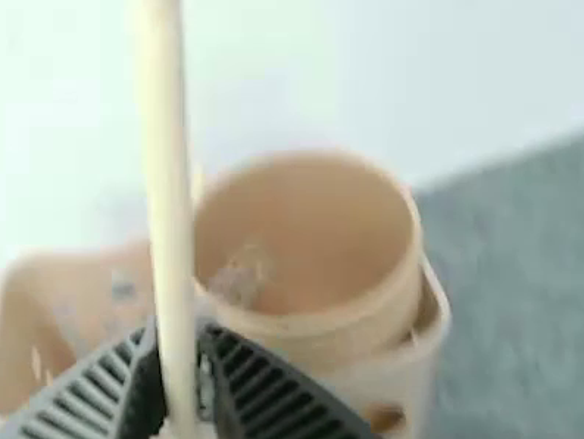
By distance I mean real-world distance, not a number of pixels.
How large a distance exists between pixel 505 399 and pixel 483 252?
0.244ft

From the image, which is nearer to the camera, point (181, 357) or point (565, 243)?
point (181, 357)

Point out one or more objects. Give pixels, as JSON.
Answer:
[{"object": "beige basket", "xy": [37, 311]}, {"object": "wooden chopstick", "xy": [159, 134]}]

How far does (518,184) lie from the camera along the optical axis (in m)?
0.37

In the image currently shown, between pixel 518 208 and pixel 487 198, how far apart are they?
0.62 inches

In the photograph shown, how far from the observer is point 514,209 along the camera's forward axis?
14.18 inches

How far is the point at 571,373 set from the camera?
1.020 ft

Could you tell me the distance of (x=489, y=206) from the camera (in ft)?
1.18

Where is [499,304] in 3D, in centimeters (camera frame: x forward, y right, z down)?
(32.8, 9.7, 4.0)

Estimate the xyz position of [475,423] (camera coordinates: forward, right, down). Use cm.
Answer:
(29.5, 7.8, 8.7)

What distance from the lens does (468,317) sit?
323 mm

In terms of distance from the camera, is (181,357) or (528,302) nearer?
(181,357)

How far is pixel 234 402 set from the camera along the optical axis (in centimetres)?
10.3

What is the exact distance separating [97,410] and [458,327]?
0.809 ft

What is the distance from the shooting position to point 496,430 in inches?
11.57

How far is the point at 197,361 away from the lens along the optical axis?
12.0cm

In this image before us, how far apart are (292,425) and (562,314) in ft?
0.86
